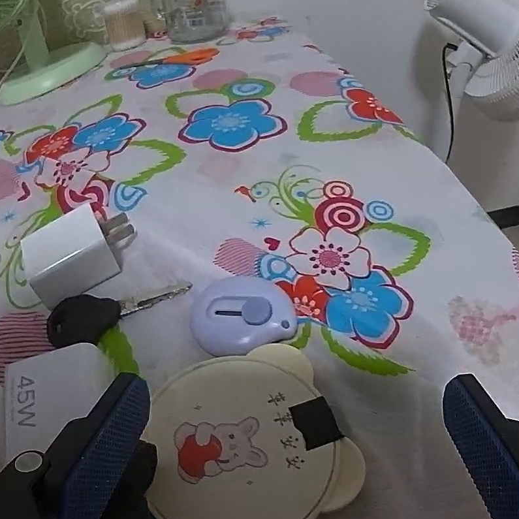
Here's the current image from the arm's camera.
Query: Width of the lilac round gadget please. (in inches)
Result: Probably around 1.7 inches.
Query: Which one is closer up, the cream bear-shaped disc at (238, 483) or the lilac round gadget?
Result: The cream bear-shaped disc, it seems.
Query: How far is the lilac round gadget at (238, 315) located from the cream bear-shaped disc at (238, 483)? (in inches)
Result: It's about 2.6 inches.
